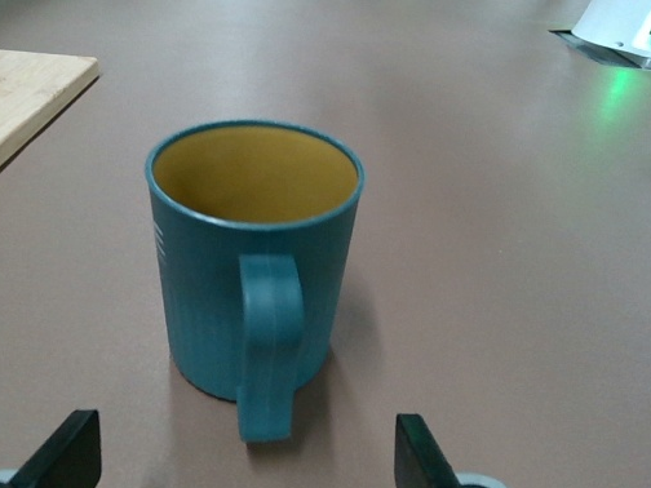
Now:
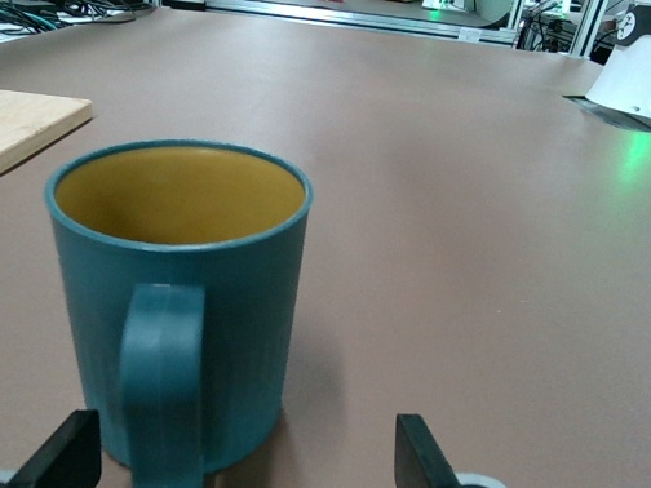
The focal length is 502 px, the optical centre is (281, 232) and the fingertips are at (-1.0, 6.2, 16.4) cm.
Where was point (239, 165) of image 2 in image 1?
[292, 142]
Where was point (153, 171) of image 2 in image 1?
[217, 149]
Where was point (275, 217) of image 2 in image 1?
[336, 193]
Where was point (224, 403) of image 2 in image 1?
[298, 342]
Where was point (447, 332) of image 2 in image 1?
[456, 271]
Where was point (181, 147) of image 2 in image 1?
[242, 128]
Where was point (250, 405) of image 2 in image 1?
[315, 342]
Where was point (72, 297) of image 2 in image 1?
[172, 267]
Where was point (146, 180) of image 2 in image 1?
[214, 158]
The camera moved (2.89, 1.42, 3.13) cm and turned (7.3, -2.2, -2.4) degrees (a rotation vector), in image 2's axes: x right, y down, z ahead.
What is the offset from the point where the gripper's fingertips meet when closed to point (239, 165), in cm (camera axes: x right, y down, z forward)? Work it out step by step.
In image 1: (292, 142)
Lens distortion: small
Corrected for the turn = (292, 142) rotated by (-7.3, 2.2, 2.4) degrees = (313, 208)
Shift in x = 313 − 239 = 74 px
Pixels from centre = 313 − 281 = 32 px
Depth = (focal length × move right − pixels from centre × move ahead) ÷ shift = (502 × 2.89 − 32 × 3.13) ÷ 74 = (1450.78 − 100.16) ÷ 74 = 1350.62 ÷ 74 = 18.3 cm
Right of the camera = (x − centre x) × depth ÷ focal length = (239 − 281) × 18.3 ÷ 502 = -1.5 cm
Down from the camera = (y − centre y) × depth ÷ focal length = (165 − 232) × 18.3 ÷ 502 = -2.4 cm
Offset = (right, down, depth) − fingertips = (-1.5, -2.4, 18.3) − (-1.0, 6.2, 16.4) = (-0.5, -8.6, 1.9) cm
Between the fingers? no
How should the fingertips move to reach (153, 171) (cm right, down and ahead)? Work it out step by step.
In image 1: (217, 149)
Lens distortion: small
Corrected for the turn = (217, 149) rotated by (-7.3, 2.2, 2.4) degrees = (239, 212)
Shift in x = 239 − 153 = 86 px
Pixels from centre = 239 − 281 = -42 px
Depth = (focal length × move right − pixels from centre × move ahead) ÷ shift = (502 × 2.89 − (-42) × 3.13) ÷ 86 = (1450.78 − (-131.46)) ÷ 86 = 1582.24 ÷ 86 = 18.4 cm
Right of the camera = (x − centre x) × depth ÷ focal length = (153 − 281) × 18.4 ÷ 502 = -4.7 cm
Down from the camera = (y − centre y) × depth ÷ focal length = (171 − 232) × 18.4 ÷ 502 = -2.2 cm
Offset = (right, down, depth) − fingertips = (-4.7, -2.2, 18.4) − (-1.0, 6.2, 16.4) = (-3.7, -8.4, 2.0) cm
Between the fingers? no
